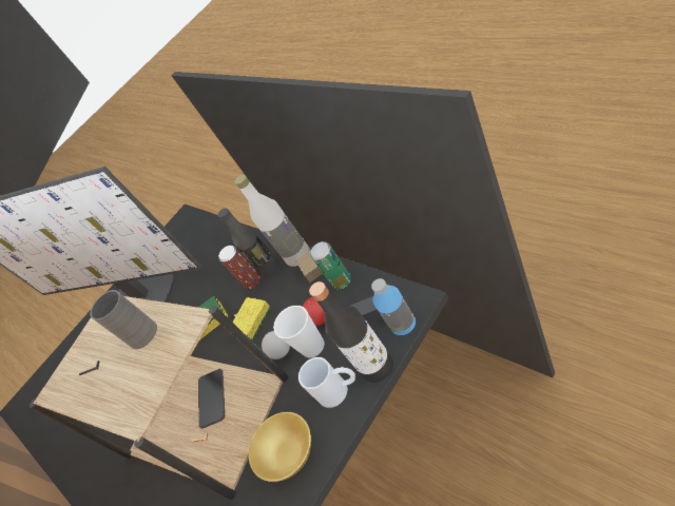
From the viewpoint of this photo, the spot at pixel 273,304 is 1.5 metres away.
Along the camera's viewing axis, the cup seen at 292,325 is 1.3 metres out.
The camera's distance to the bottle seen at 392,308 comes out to 1.2 metres.
